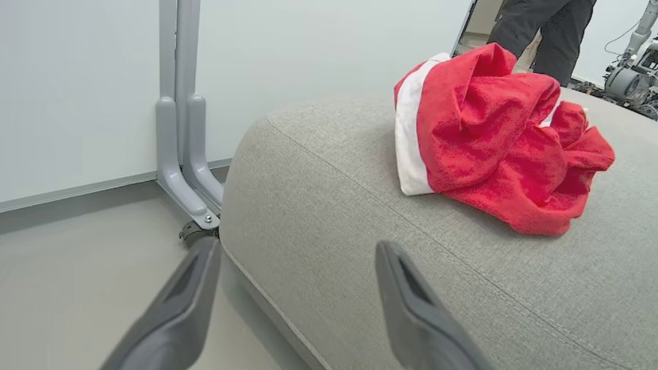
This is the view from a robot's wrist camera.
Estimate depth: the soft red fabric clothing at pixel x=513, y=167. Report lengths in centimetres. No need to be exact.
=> 35 cm
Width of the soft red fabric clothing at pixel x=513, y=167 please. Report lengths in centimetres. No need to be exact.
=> 18 cm
